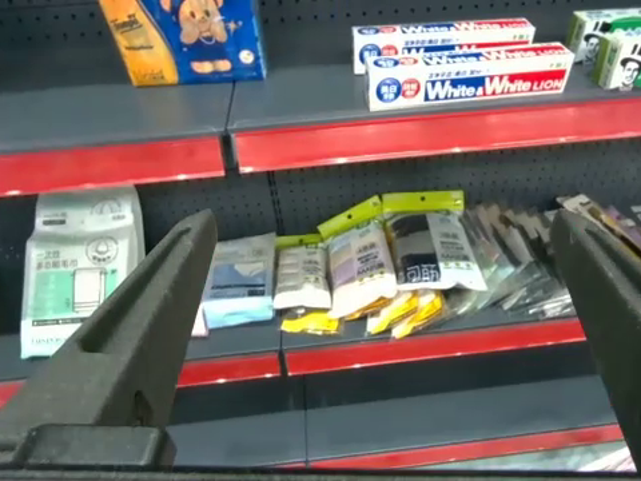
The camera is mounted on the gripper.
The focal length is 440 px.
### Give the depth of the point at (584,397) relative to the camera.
About 970 mm

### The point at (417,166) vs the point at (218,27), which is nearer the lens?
The point at (218,27)

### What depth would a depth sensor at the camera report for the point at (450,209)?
About 820 mm

